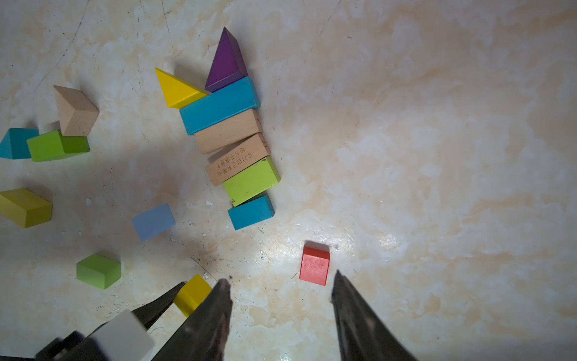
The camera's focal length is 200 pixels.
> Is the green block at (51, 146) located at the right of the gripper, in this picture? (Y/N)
N
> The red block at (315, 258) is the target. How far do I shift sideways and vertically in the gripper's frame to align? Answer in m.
Move 0.035 metres right and 0.089 metres down.
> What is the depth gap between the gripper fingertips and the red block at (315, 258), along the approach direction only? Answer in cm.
About 9.9 centimetres along the axis.
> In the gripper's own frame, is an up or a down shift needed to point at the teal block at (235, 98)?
Shift up.
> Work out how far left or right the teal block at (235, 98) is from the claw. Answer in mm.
Something like 53 millimetres left.
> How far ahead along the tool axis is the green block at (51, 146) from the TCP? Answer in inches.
Around 7.3 inches to go.
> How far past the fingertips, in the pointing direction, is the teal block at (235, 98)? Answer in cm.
16.7 centimetres.
